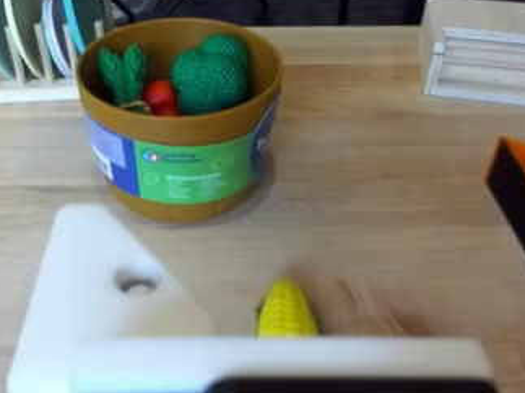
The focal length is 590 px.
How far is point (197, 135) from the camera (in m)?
0.352
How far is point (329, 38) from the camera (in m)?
0.641
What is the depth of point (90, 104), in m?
0.367
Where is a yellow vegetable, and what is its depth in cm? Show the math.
Location: (288, 310)
Edge pixels: (259, 308), (310, 306)
Span in the image = √((310 - 259)² + (308 - 306)²) = 51 px
Actual span ≈ 2.8 cm
Distance from the camera = focal length × actual span / span in the image = 590 × 2.8 / 51 = 32.4 cm
